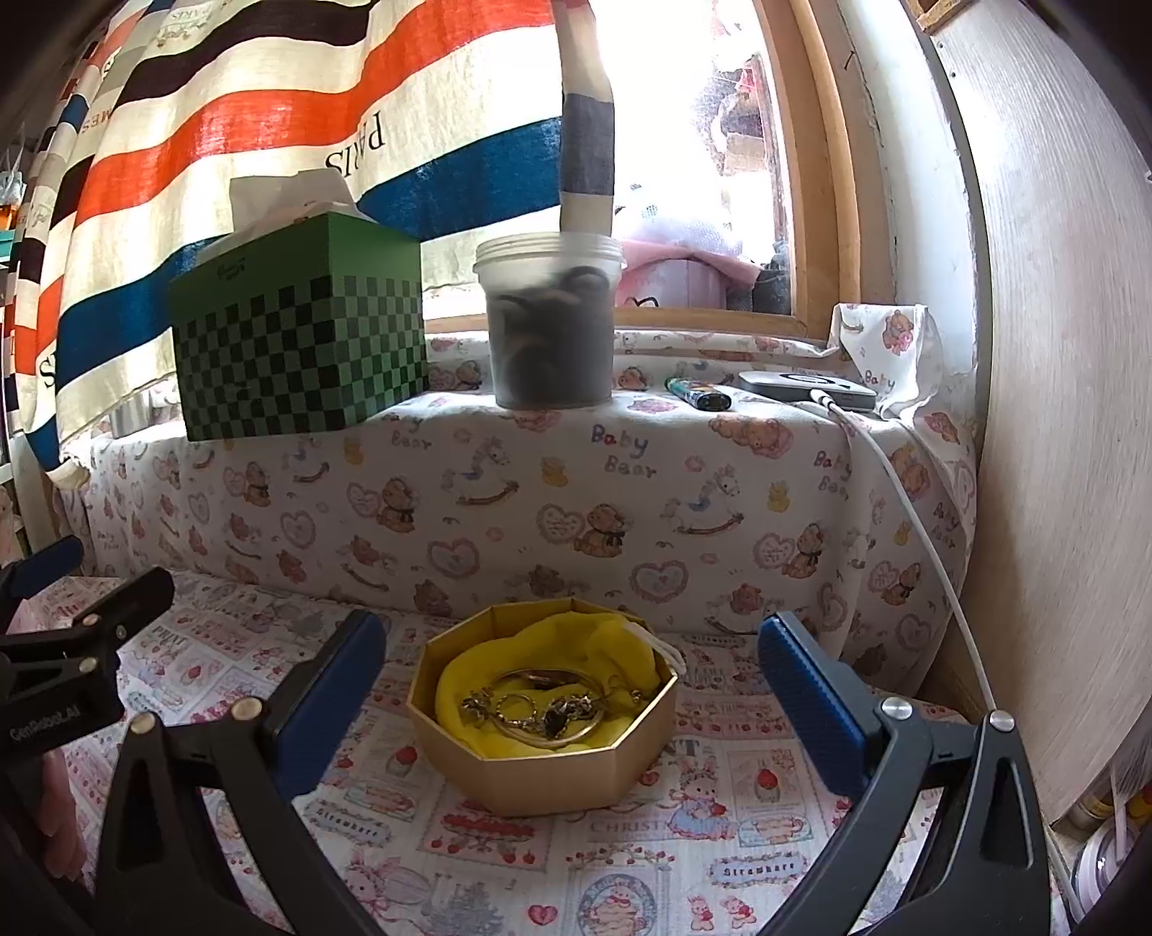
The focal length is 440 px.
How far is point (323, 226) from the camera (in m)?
0.19
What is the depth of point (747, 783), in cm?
15.9
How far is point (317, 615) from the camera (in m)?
0.28
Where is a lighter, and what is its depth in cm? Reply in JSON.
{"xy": [702, 394], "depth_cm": 24.9}
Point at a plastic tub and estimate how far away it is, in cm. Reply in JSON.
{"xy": [549, 287], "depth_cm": 23.3}
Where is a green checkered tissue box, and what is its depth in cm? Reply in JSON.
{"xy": [297, 330], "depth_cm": 21.3}
